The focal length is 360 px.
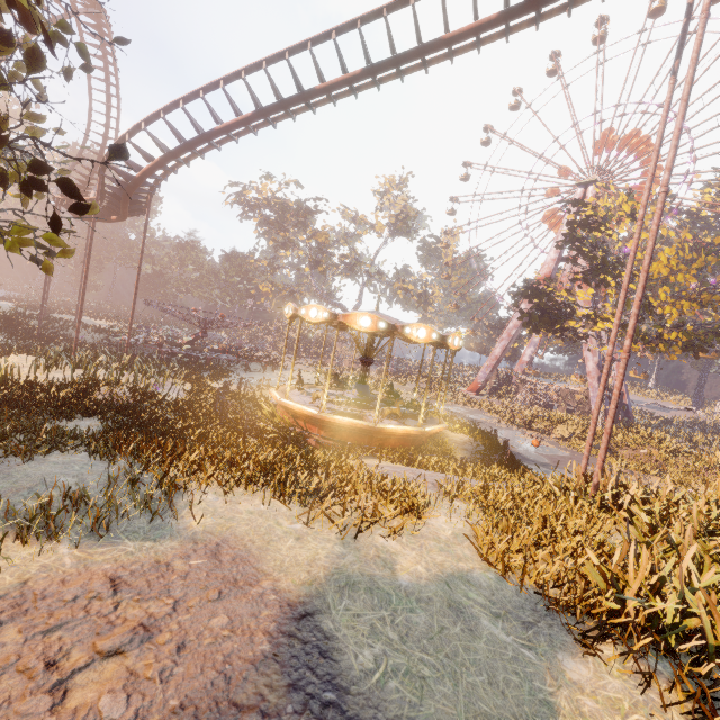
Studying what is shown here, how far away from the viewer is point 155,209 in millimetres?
78000

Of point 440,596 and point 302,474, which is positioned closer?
point 440,596

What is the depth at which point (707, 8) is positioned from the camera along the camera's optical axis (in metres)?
8.28

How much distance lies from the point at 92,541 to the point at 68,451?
123 inches

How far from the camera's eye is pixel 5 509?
4.54 m

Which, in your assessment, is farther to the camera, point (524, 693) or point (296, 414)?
point (296, 414)

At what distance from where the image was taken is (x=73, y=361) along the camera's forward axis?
15805 millimetres

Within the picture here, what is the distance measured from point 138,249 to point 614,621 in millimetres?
89433

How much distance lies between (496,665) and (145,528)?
4390mm

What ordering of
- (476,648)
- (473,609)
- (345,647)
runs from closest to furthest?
1. (345,647)
2. (476,648)
3. (473,609)

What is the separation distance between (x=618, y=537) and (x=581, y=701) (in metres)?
5.21

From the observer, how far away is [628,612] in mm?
4410

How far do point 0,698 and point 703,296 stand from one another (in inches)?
1207

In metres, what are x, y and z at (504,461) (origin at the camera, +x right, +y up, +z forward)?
(5.89, -4.15, 14.66)

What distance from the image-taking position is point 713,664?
148 inches

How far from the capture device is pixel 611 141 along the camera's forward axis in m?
43.2

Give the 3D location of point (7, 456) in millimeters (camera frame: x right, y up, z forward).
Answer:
(-5649, -1541, 5766)

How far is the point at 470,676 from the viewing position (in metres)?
3.42

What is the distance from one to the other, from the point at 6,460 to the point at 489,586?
24.9 ft

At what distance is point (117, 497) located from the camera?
5.07 metres

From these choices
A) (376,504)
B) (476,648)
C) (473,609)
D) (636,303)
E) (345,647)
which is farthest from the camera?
(636,303)

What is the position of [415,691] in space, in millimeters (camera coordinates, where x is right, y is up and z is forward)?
(490, -2916, 3168)

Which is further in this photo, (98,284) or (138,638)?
(98,284)
